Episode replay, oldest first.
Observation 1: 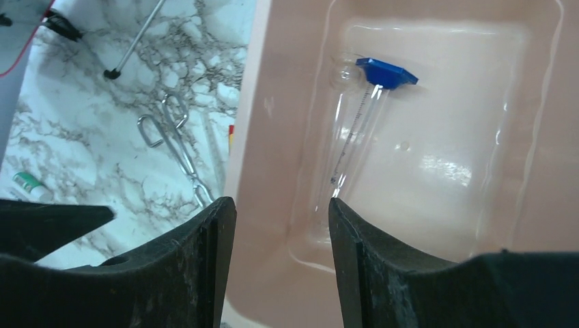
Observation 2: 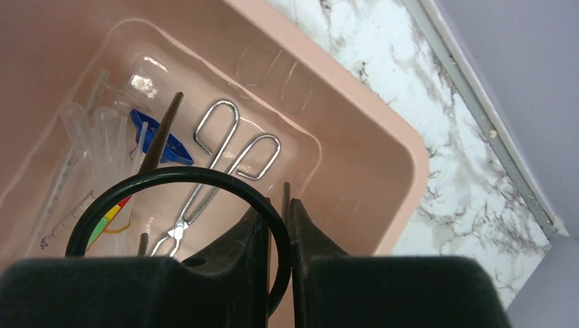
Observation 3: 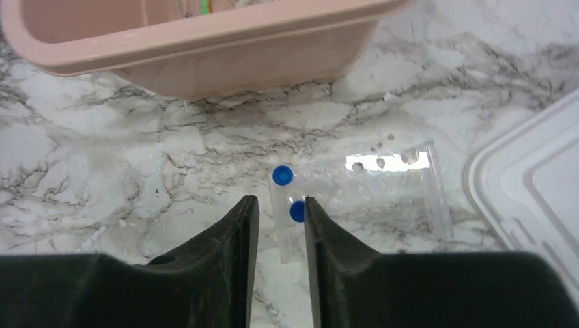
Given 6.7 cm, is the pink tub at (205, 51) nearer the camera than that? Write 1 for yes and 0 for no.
0
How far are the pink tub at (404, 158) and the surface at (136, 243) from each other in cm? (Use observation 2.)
22.8
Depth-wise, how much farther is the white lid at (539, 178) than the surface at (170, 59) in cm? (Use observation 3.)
7.6
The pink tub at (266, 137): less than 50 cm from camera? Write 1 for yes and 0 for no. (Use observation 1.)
1
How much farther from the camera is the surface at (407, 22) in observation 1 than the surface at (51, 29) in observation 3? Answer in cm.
12.5
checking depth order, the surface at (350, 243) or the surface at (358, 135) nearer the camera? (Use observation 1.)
surface at (350, 243)
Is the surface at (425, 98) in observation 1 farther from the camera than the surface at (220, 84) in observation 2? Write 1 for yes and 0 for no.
1
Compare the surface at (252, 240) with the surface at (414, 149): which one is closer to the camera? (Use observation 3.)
surface at (252, 240)
